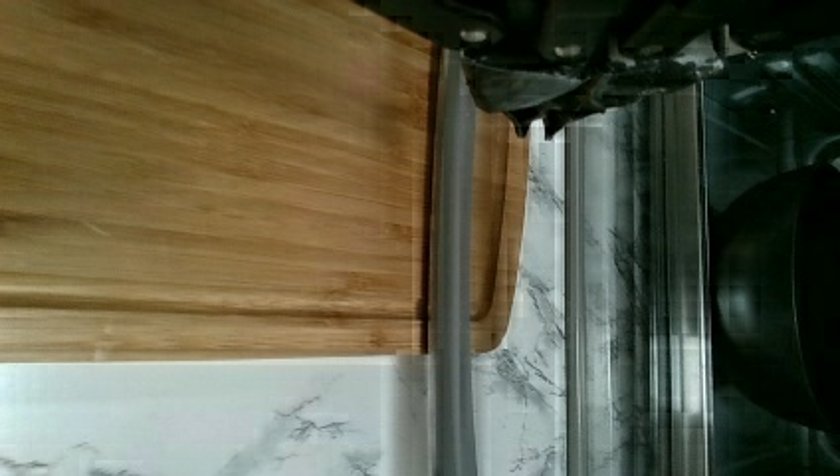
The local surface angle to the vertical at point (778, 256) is 15°.
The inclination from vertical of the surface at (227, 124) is 89°.
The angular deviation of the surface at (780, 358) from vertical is 15°.
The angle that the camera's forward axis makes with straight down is 41°.
